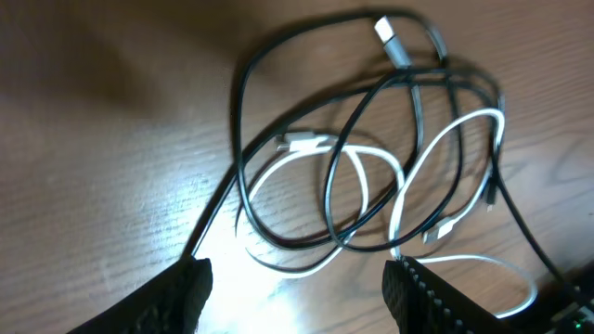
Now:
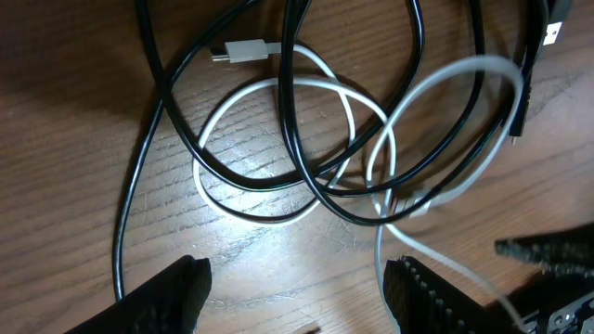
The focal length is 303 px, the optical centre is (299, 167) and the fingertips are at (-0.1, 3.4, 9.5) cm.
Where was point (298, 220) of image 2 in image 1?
[318, 270]
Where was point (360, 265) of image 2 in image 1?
[362, 312]
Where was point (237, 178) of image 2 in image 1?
[276, 238]
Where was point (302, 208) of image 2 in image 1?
[323, 257]
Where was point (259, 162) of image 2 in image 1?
[296, 225]
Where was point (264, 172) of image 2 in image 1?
[299, 232]
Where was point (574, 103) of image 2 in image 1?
[521, 183]
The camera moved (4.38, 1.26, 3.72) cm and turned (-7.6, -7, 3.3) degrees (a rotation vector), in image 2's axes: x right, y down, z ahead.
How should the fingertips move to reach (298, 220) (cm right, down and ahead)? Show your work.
Same point in image 1: (318, 270)
Lens distortion: small
Without the rotation = (318, 270) rotated by (7.6, 7, -3.3) degrees = (359, 226)
Shift in x = 359 - 298 = 61 px
Pixels from centre = 359 - 299 = 60 px
Depth = (focal length * move right - pixels from centre * move ahead) / shift = (303 * 4.38 - 60 * 3.72) / 61 = (1327.14 - 223.2) / 61 = 1103.94 / 61 = 18.1 cm
Right of the camera = (x - centre x) * depth / focal length = (298 - 299) * 18.1 / 303 = -0.1 cm
Down from the camera = (y - centre y) * depth / focal length = (220 - 167) * 18.1 / 303 = 3.2 cm
From the fingertips = (right, down, depth) - fingertips = (-0.1, 3.2, 18.1) - (-0.1, 3.4, 9.5) = (0.0, -0.2, 8.6) cm
Between the fingers? no
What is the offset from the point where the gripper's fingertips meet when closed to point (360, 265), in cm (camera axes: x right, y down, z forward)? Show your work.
Same point in image 1: (362, 312)
Lens distortion: small
Without the rotation = (362, 312) rotated by (7.6, 7, -3.3) degrees = (405, 265)
Shift in x = 405 - 360 = 45 px
Pixels from centre = 405 - 299 = 106 px
Depth = (focal length * move right - pixels from centre * move ahead) / shift = (303 * 4.38 - 106 * 3.72) / 45 = (1327.14 - 394.32) / 45 = 932.82 / 45 = 20.7 cm
Right of the camera = (x - centre x) * depth / focal length = (360 - 299) * 20.7 / 303 = 4.2 cm
Down from the camera = (y - centre y) * depth / focal length = (265 - 167) * 20.7 / 303 = 6.7 cm
From the fingertips = (right, down, depth) - fingertips = (4.2, 6.7, 20.7) - (-0.1, 3.4, 9.5) = (4.3, 3.3, 11.2) cm
Between the fingers? no
